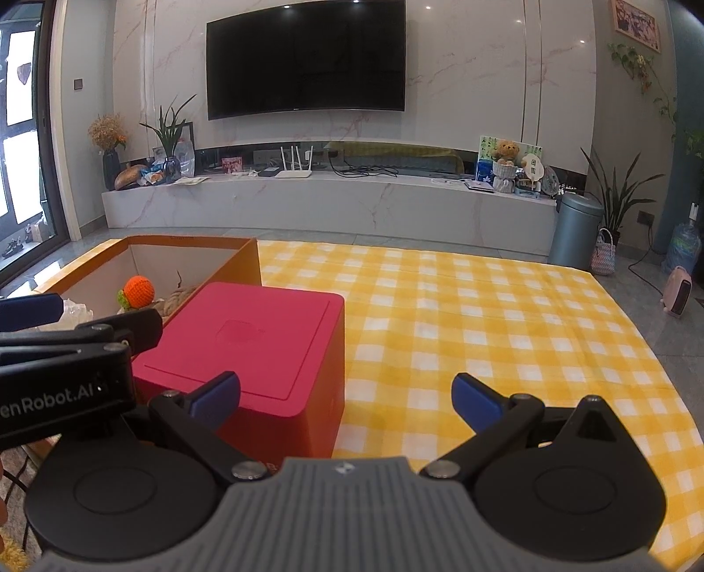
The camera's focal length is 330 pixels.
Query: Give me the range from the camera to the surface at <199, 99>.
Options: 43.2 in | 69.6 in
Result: 69.6 in
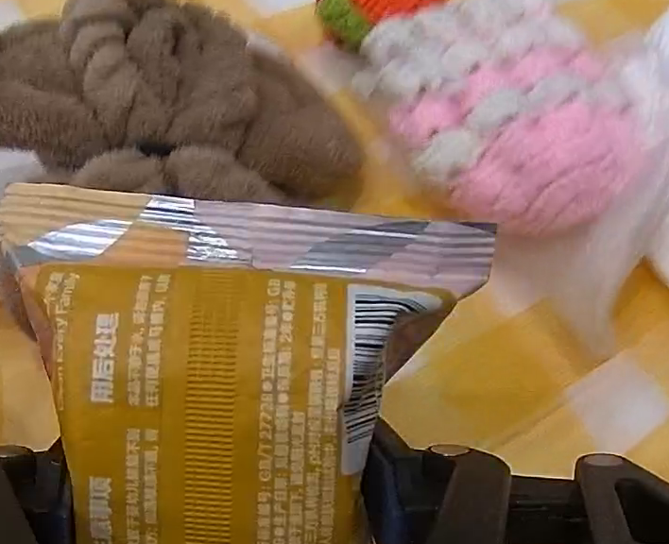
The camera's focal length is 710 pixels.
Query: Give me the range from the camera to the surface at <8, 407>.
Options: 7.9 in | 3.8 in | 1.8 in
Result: 7.9 in
